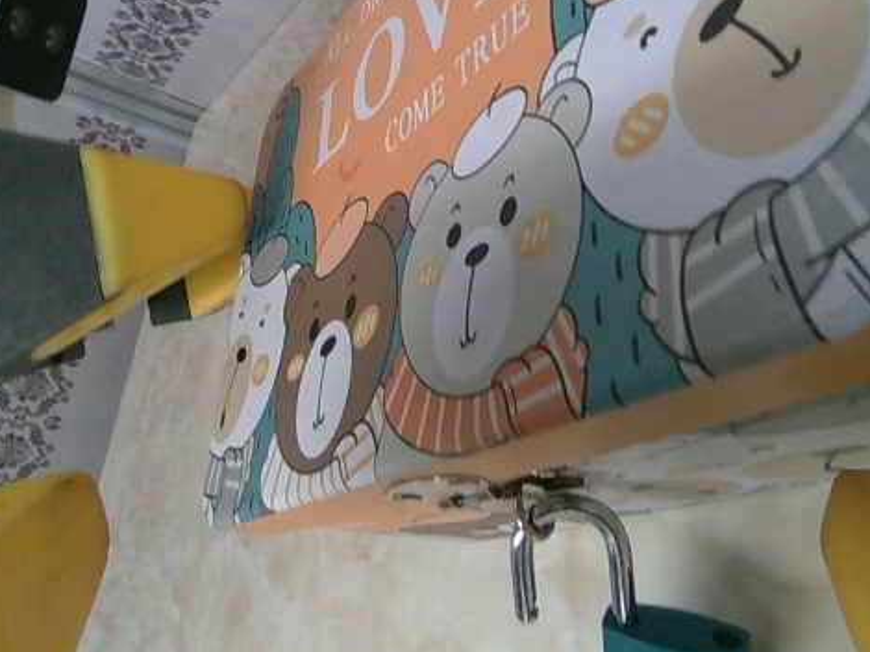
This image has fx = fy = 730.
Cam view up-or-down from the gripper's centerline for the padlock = Down
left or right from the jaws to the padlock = Right
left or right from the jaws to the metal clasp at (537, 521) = Right
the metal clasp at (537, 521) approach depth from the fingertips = 22 millimeters
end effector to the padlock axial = 12 millimeters
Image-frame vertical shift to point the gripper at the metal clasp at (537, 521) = Down
